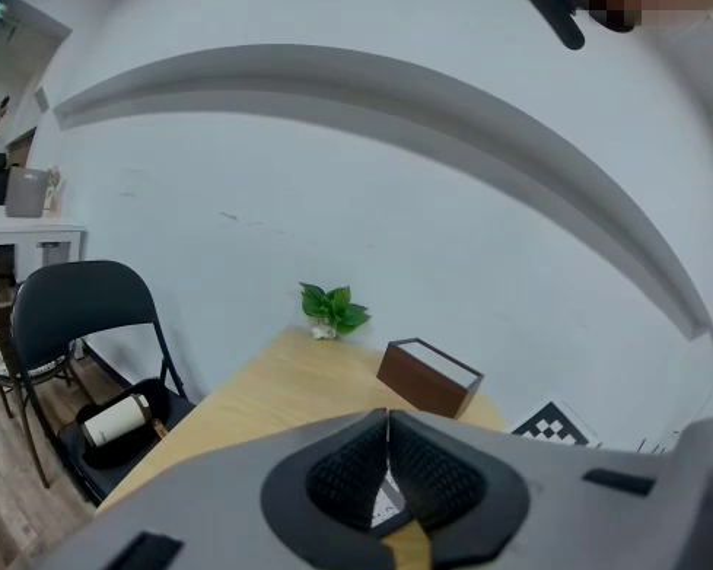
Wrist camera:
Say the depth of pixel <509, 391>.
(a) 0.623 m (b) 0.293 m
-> (a) 0.623 m
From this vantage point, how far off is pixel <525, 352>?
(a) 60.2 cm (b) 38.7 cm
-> (a) 60.2 cm
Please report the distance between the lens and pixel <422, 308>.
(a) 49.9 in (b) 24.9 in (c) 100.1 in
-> (b) 24.9 in
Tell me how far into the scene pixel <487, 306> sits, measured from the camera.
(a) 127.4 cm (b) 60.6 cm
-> (b) 60.6 cm
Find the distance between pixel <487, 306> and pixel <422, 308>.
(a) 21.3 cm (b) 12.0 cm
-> (a) 21.3 cm
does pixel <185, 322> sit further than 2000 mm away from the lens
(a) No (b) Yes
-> (a) No
